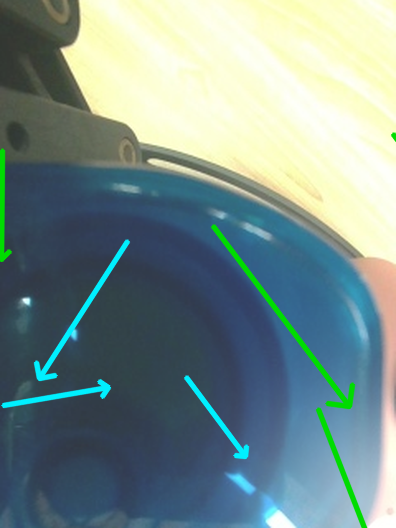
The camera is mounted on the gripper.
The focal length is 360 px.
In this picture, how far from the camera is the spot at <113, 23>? Approximately 21 centimetres.
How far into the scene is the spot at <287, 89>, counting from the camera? Approximately 22 centimetres.
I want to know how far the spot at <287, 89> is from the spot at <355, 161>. Approximately 6 centimetres.
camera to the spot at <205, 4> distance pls Approximately 21 centimetres.
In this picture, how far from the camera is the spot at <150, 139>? Approximately 20 centimetres.
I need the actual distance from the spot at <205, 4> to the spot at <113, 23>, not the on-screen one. Approximately 6 centimetres.
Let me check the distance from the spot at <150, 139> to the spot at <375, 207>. Approximately 14 centimetres.
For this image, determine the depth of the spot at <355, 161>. Approximately 22 centimetres.
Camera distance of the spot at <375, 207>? Approximately 22 centimetres.
